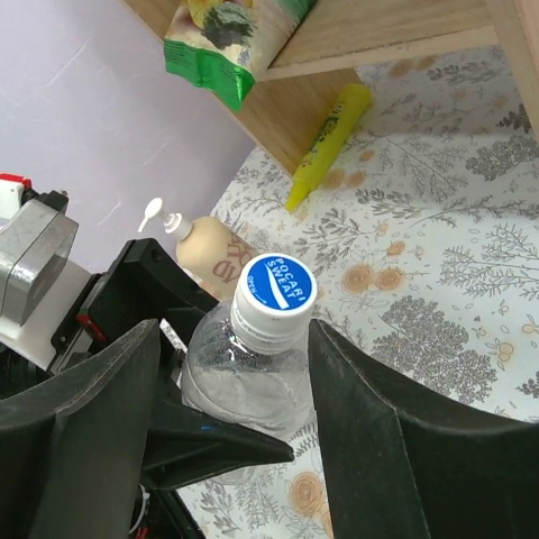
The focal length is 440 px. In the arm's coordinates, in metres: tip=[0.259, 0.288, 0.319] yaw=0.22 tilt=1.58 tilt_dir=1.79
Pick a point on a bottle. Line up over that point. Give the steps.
Bottle: at (245, 370)
Spot straight below the gripper: (506, 503)
Gap right in the picture: about -0.027 m
Gap up in the picture: about 0.010 m
Picture right, in the arm's axes = (cos(yaw), sin(yaw)) = (cos(0.22), sin(0.22)) = (0.976, 0.218)
Picture up, in the arm's axes = (-sin(yaw), cos(yaw)) = (-0.218, 0.976)
Move = gap right * picture right + gap up * picture up = -0.027 * (0.976, 0.218) + 0.010 * (-0.218, 0.976) = (-0.029, 0.004) m
Target = tip + move = (0.259, 0.288) + (-0.029, 0.004) = (0.230, 0.292) m
Distance to move = sqrt((-0.029)^2 + 0.004^2) = 0.029 m
Lined up already (within 0.02 m)? 0.029 >= 0.02, so no
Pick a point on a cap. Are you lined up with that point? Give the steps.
Cap: at (275, 294)
Spot straight below the gripper: (506, 503)
Gap right in the picture: about 0.011 m (measured in the arm's xy plane; from this camera angle, the point appears left of the landing spot)
Gap up in the picture: about 0.016 m
Picture right, in the arm's axes = (cos(yaw), sin(yaw)) = (cos(0.22), sin(0.22)) = (0.976, 0.218)
Picture up, in the arm's axes = (-sin(yaw), cos(yaw)) = (-0.218, 0.976)
Move = gap right * picture right + gap up * picture up = 0.011 * (0.976, 0.218) + 0.016 * (-0.218, 0.976) = (0.007, 0.018) m
Target = tip + move = (0.259, 0.288) + (0.007, 0.018) = (0.266, 0.306) m
Distance to move = sqrt(0.007^2 + 0.018^2) = 0.019 m
Lined up (within 0.02 m)? 0.019 < 0.02, so yes
